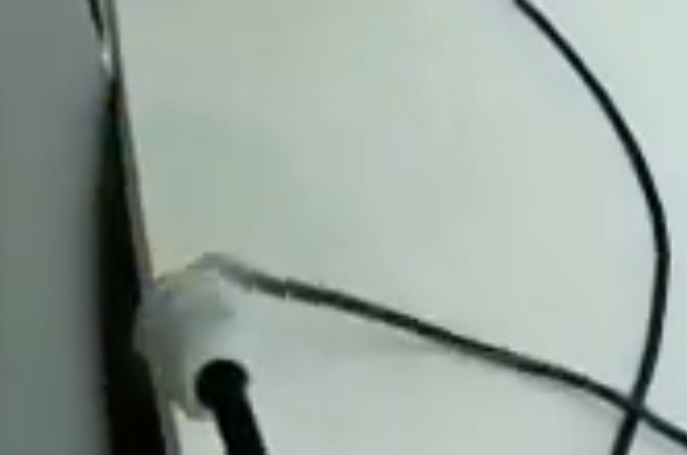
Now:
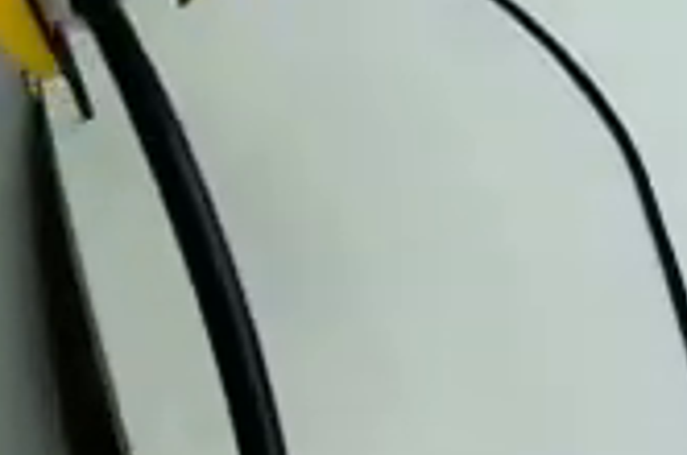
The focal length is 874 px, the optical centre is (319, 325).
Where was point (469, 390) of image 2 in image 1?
[485, 431]
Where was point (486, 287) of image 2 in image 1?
[511, 334]
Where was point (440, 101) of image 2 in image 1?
[488, 145]
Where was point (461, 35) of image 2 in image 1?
[513, 82]
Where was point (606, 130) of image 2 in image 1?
[636, 196]
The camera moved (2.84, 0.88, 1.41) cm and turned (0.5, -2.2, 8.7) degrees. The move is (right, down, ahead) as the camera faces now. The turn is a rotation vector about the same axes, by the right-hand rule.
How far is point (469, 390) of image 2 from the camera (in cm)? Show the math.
In image 1: (485, 431)
Lens distortion: small
Without the rotation = (485, 431) rotated by (-0.5, 2.2, -8.7) degrees = (535, 410)
Disparity in x = 535 - 469 = 66 px
Pixels from centre = 535 - 319 = 216 px
Depth = (focal length * move right - pixels from centre * move ahead) / disparity = (874 * 2.84 - 216 * 1.41) / 66 = (2482.16 - 304.56) / 66 = 2177.6 / 66 = 33.0 cm
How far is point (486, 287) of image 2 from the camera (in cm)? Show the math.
In image 1: (511, 334)
Lens distortion: small
Without the rotation = (511, 334) rotated by (-0.5, 2.2, -8.7) degrees = (546, 310)
Disparity in x = 546 - 486 = 60 px
Pixels from centre = 546 - 319 = 227 px
Depth = (focal length * move right - pixels from centre * move ahead) / disparity = (874 * 2.84 - 227 * 1.41) / 60 = (2482.16 - 320.07) / 60 = 2162.09 / 60 = 36.0 cm
